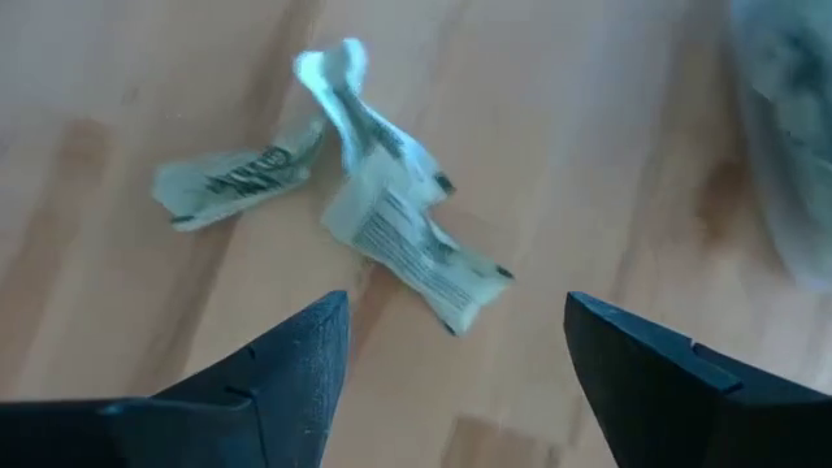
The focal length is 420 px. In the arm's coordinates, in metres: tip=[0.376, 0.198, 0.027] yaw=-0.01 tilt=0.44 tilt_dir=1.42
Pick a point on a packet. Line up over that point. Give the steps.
Packet: pixel (212, 186)
Going straight down, the gripper lands at: (447, 298)
Gap right in the picture: about -0.072 m
Gap up in the picture: about 0.034 m
Picture right, in the arm's axes = (cos(yaw), sin(yaw)) = (cos(-0.01), sin(-0.01)) = (1.000, -0.010)
Picture up, in the arm's axes = (-sin(yaw), cos(yaw)) = (0.010, 1.000)
Move = gap right * picture right + gap up * picture up = -0.072 * (1.000, -0.010) + 0.034 * (0.010, 1.000) = (-0.072, 0.035) m
Goal = tip + move = (0.376, 0.198) + (-0.072, 0.035) = (0.304, 0.233) m
Length of the move = sqrt((-0.072)^2 + 0.035^2) = 0.080 m
Lined up to begin with (within 0.02 m)? 0.080 >= 0.02, so no
